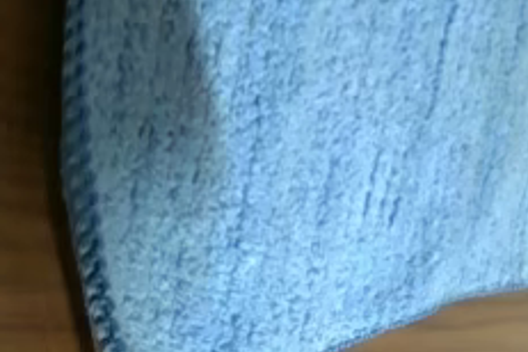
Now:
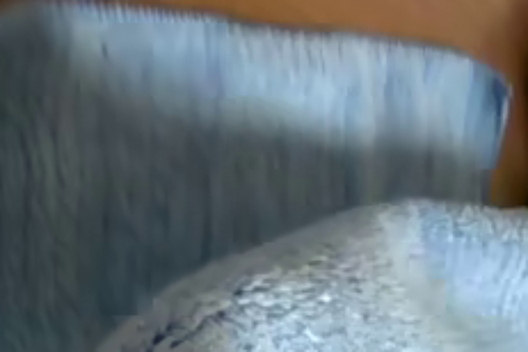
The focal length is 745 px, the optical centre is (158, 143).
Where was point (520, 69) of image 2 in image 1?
out of view
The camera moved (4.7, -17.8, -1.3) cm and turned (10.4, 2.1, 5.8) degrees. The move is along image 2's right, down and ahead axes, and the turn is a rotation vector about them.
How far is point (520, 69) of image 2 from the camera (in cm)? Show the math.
In image 1: out of view, so can't triangulate
Depth by eye: about 41.8 cm
